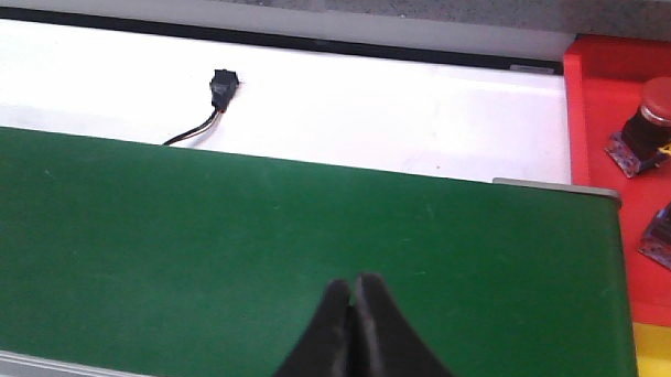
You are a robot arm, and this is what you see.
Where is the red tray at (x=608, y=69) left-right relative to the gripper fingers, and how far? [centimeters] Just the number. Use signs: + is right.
+22.0
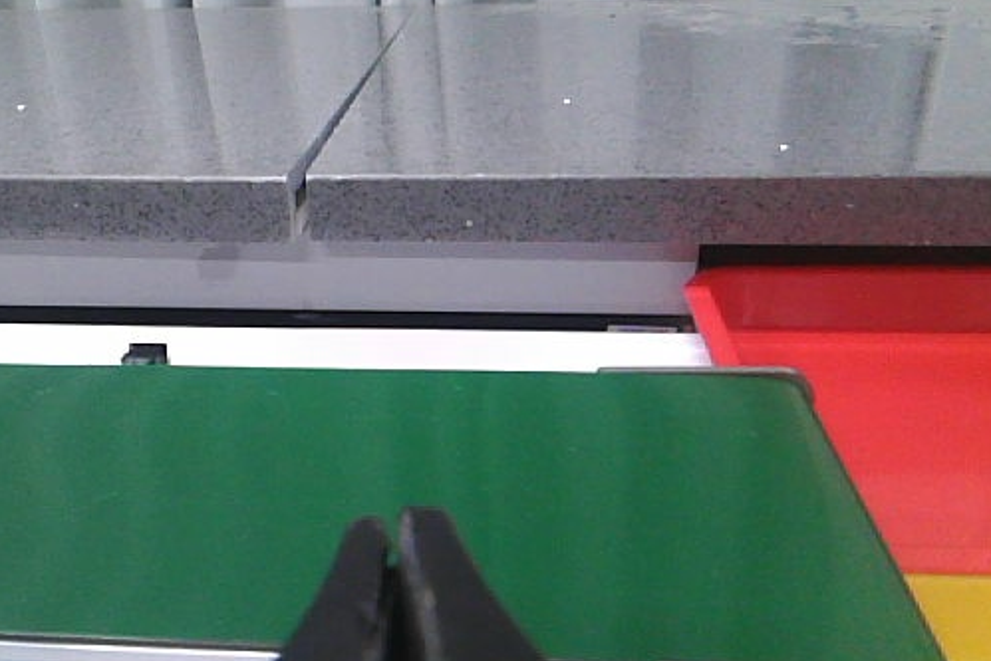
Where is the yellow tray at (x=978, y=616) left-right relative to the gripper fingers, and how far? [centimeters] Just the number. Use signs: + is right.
+19.4
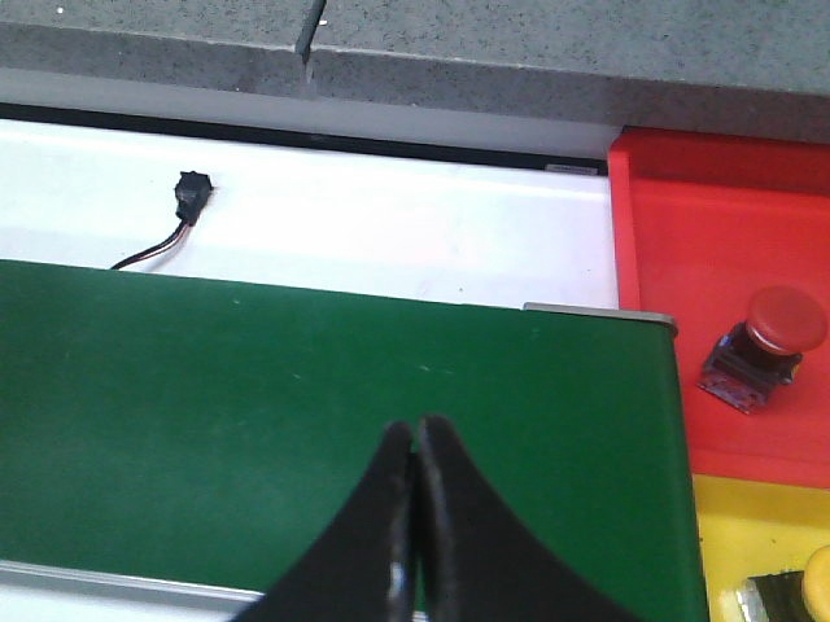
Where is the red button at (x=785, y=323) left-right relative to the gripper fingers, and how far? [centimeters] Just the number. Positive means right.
+18.3
